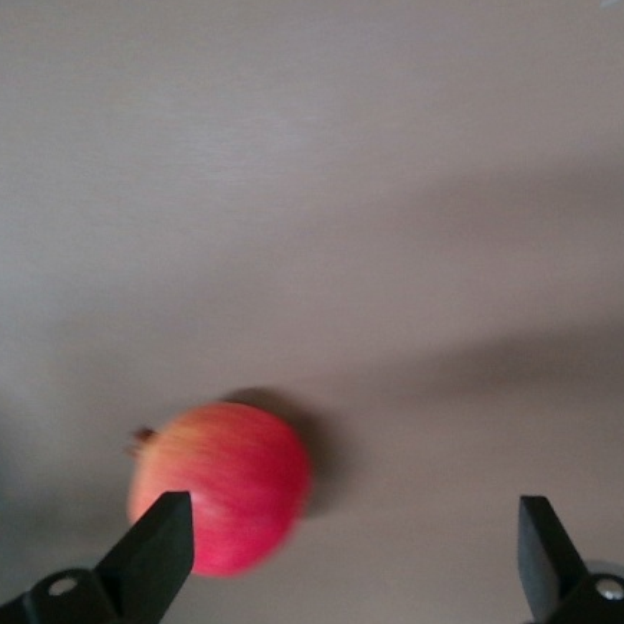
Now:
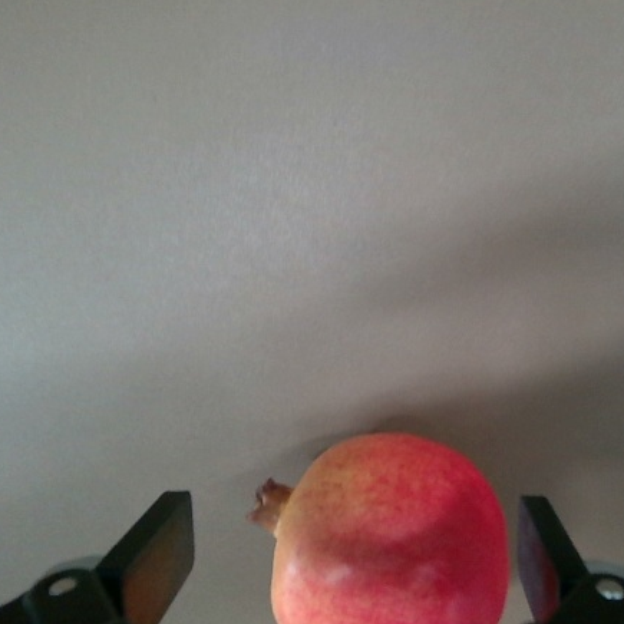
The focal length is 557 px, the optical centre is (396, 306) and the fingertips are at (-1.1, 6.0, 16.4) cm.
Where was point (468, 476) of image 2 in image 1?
[276, 439]
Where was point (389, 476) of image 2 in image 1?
[217, 435]
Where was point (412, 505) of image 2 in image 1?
[227, 456]
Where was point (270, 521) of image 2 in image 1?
[135, 455]
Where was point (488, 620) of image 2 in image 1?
[274, 537]
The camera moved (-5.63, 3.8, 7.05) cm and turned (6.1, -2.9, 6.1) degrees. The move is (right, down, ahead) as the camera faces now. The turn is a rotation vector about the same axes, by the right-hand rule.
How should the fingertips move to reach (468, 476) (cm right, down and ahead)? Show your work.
In image 1: (276, 439)
Lens distortion: small
With the camera's turn undone = (276, 439) rotated by (-6.1, 2.9, -6.1) degrees = (320, 513)
Disparity in x = 320 - 468 = -148 px
Pixels from centre = 320 - 396 = -76 px
Depth = (focal length · move right - pixels from centre · move ahead) / disparity = (557 · (-5.63) - (-76) · 7.05) / (-148) = (-3135.91 - (-535.8)) / (-148) = -2600.11 / (-148) = 17.6 cm
Right of the camera = (x - centre x) · depth / focal length = (468 - 396) · 17.6 / 557 = 2.3 cm
Down from the camera = (y - centre y) · depth / focal length = (476 - 306) · 17.6 / 557 = 5.4 cm
Offset = (right, down, depth) - fingertips = (2.3, 5.4, 17.6) - (-1.1, 6.0, 16.4) = (3.4, -0.6, 1.2) cm
If I closed now, would that point be between the fingertips? maybe
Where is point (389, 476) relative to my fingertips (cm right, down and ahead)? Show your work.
In image 1: (217, 435)
Lens distortion: small
With the camera's turn undone = (217, 435) rotated by (-6.1, 2.9, -6.1) degrees = (260, 514)
Disparity in x = 260 - 389 = -129 px
Pixels from centre = 260 - 396 = -136 px
Depth = (focal length · move right - pixels from centre · move ahead) / disparity = (557 · (-5.63) - (-136) · 7.05) / (-129) = (-3135.91 - (-958.8)) / (-129) = -2177.11 / (-129) = 16.9 cm
Right of the camera = (x - centre x) · depth / focal length = (389 - 396) · 16.9 / 557 = -0.2 cm
Down from the camera = (y - centre y) · depth / focal length = (476 - 306) · 16.9 / 557 = 5.2 cm
Offset = (right, down, depth) - fingertips = (-0.2, 5.2, 16.9) - (-1.1, 6.0, 16.4) = (0.9, -0.8, 0.5) cm
If I closed now, would that point be between the fingertips? maybe
